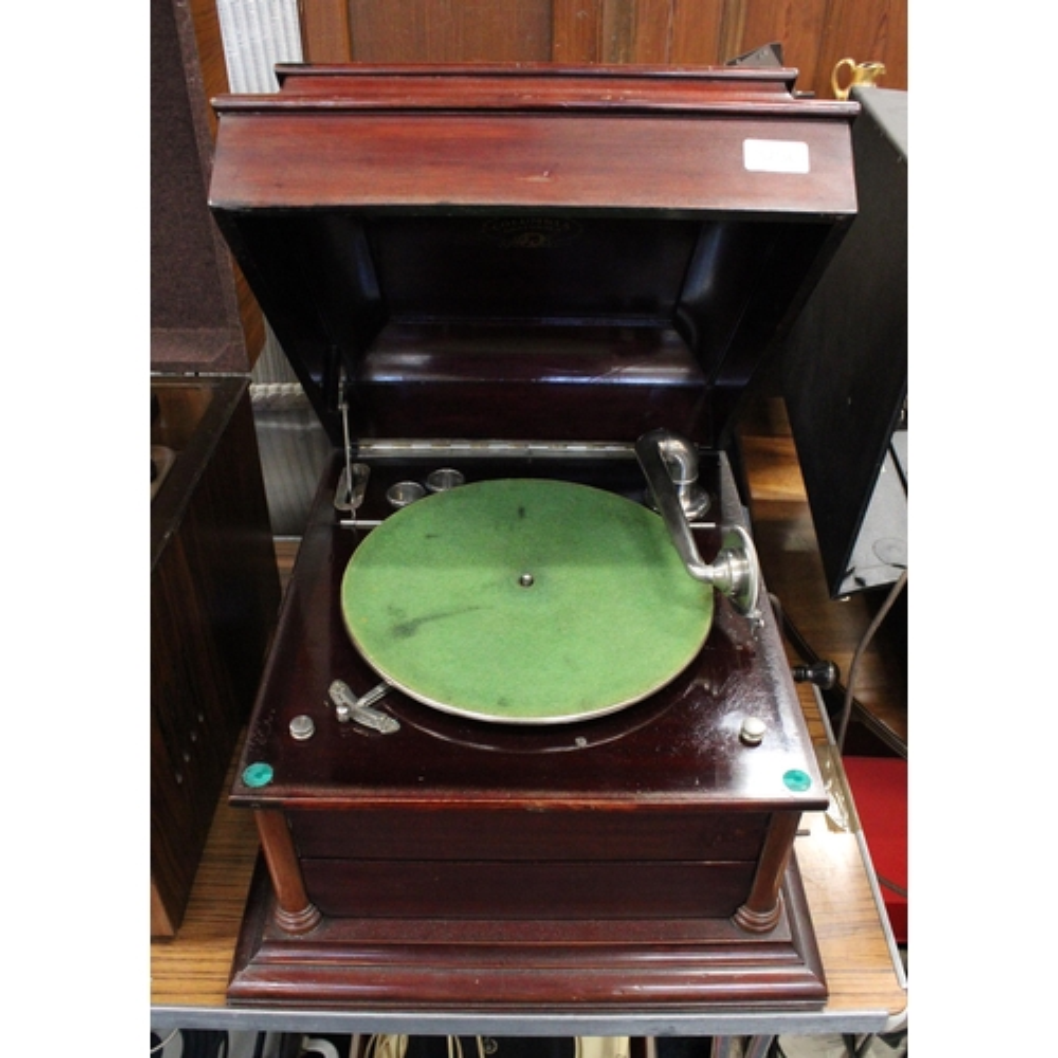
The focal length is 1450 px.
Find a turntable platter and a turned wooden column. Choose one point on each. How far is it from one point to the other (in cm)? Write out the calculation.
Turntable platter: pixel (523, 602), depth ≈ 101.6 cm
Turned wooden column: pixel (286, 874), depth ≈ 96.5 cm
Offset in the image plane ≈ 23.8 cm
Depth offset = 101.6 - 96.5 = 5.1 cm
Total distance = √(offset in the image plane² + depth offset²) = √(23.8² + 5.1²) = 24.3 cm
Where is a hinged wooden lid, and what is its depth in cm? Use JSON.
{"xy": [527, 238], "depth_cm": 106.3}
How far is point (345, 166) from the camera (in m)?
0.879
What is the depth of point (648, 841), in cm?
94.8
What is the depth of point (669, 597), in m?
1.019
